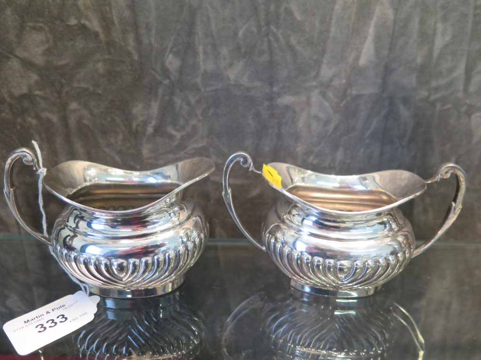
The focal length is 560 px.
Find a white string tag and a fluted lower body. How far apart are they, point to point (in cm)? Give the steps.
White string tag: pixel (50, 322), depth ≈ 37.4 cm
Fluted lower body: pixel (131, 249), depth ≈ 36.0 cm
Offset across the image ≈ 7.6 cm
Depth offset = 37.4 - 36.0 = 1.4 cm
Total distance = √(offset across the image² + depth offset²) = √(7.6² + 1.4²) = 7.7 cm
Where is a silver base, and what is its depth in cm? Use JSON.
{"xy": [137, 291], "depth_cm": 39.0}
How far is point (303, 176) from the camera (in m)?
0.417
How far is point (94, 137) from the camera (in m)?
0.441
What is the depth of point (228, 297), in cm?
40.5
